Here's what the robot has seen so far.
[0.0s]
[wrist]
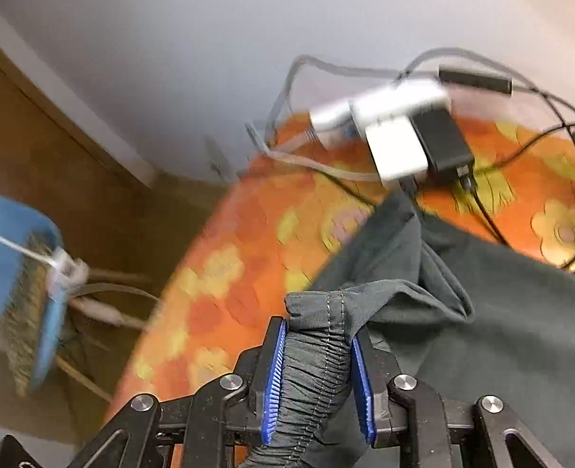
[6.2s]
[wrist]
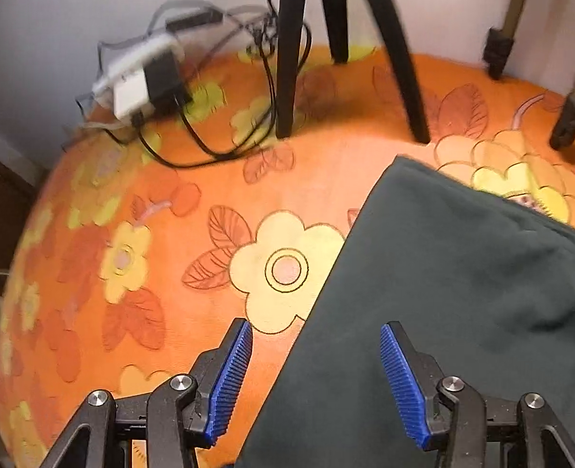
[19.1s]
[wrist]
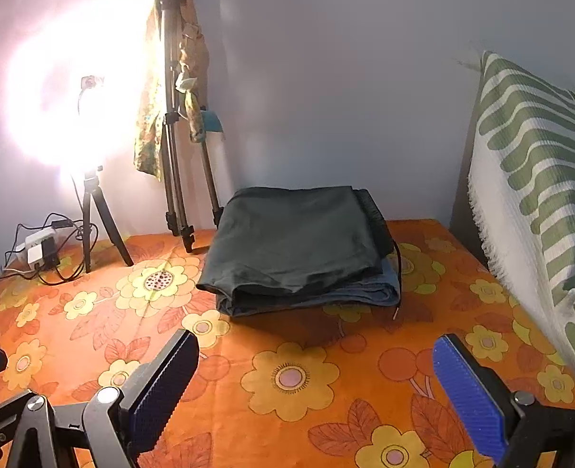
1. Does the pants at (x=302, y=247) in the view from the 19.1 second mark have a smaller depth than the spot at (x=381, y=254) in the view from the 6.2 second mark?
no
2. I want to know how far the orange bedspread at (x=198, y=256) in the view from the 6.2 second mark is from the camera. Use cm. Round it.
21
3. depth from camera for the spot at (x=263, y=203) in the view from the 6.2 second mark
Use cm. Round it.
21
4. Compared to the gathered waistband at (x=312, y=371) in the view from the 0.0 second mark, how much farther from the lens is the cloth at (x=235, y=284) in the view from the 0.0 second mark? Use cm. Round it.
21
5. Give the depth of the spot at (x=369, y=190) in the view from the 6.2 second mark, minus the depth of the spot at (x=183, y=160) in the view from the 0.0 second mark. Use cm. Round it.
-81
